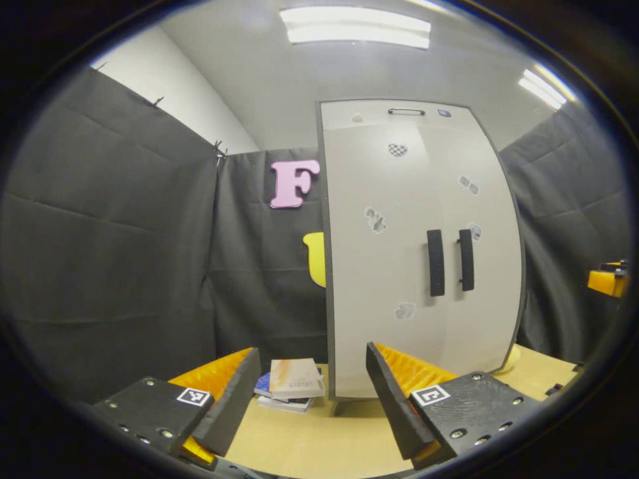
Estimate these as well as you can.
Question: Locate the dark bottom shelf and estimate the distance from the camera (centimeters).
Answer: I can't answer that: there isn't a dark bottom shelf in the photo.

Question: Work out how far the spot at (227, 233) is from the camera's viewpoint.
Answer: Depth: 123.8 cm.

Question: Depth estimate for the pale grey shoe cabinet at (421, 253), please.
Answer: I'd estimate 51.8 cm.

